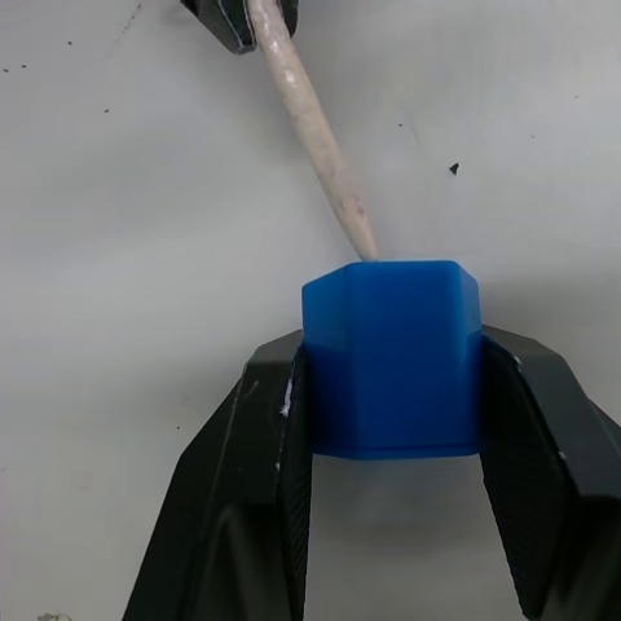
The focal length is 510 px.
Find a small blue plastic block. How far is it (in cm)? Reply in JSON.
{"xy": [391, 329], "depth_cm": 7.7}
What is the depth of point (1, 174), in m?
0.112
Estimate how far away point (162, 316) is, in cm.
10.5
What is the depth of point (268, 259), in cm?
10.4
